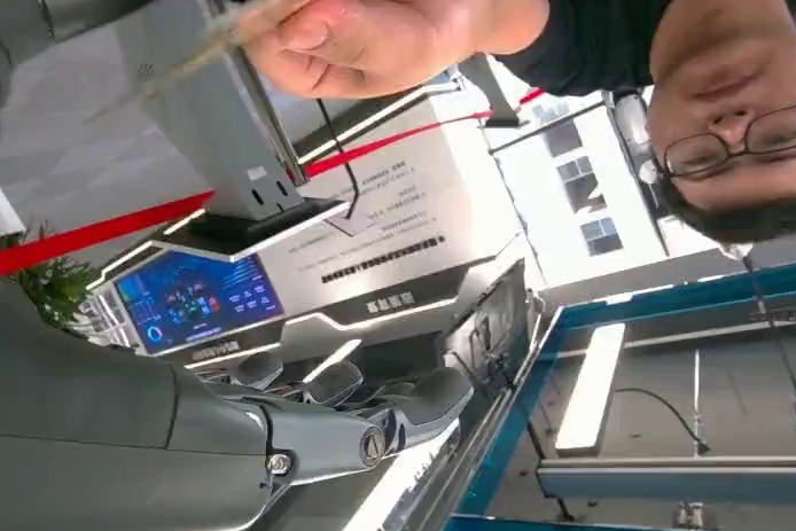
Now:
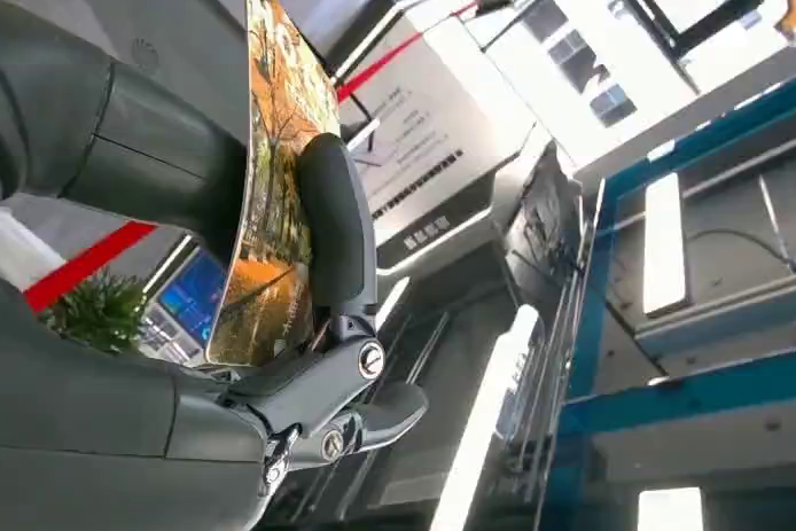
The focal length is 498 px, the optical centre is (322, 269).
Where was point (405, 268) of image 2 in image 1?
[359, 330]
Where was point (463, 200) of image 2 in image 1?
[433, 283]
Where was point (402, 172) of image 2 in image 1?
[384, 239]
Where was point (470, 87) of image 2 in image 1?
[469, 183]
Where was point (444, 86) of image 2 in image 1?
[446, 174]
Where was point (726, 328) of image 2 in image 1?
[619, 488]
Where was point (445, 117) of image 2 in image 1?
[438, 202]
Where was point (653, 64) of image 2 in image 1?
[635, 217]
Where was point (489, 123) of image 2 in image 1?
[476, 221]
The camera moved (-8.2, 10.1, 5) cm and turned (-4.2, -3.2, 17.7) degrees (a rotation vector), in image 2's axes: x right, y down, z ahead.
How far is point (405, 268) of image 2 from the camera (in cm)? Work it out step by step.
Same point in image 1: (359, 330)
Lens distortion: small
Without the rotation = (359, 330) rotated by (4.2, 3.2, -17.7) degrees = (398, 276)
Disparity in y = 276 − 268 = 8 px, too small to triangulate
Estimated depth ≈ 679.0 cm
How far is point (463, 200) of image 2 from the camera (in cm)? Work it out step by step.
Same point in image 1: (433, 283)
Lens distortion: small
Without the rotation = (433, 283) rotated by (4.2, 3.2, -17.7) degrees = (456, 208)
Disparity in y = 208 − 200 = 8 px, too small to triangulate
Estimated depth ≈ 598.2 cm
